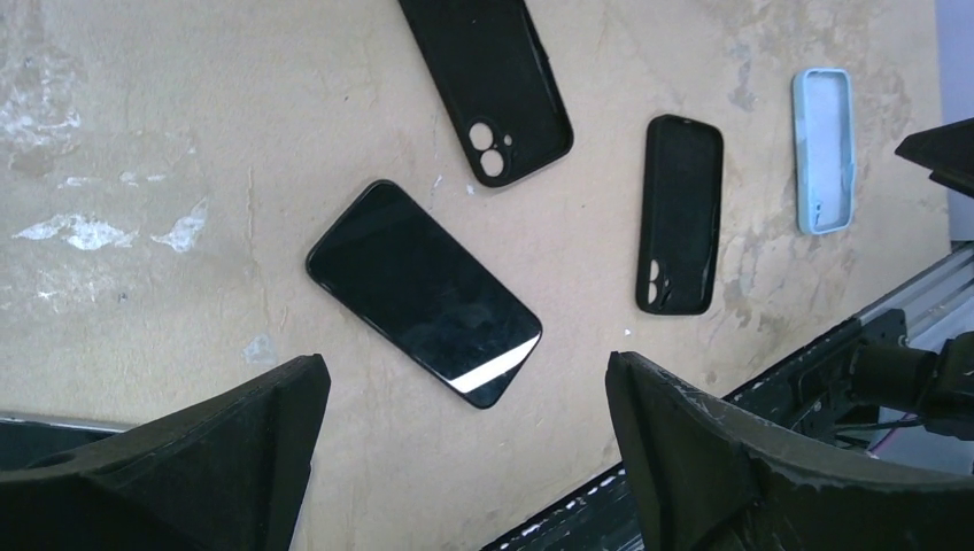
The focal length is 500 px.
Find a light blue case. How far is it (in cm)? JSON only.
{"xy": [820, 86], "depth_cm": 46.1}
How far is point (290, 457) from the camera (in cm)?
12.1
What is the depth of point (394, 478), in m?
0.298
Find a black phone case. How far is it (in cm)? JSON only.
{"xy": [474, 35], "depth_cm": 30.0}
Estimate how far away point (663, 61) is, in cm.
37.3
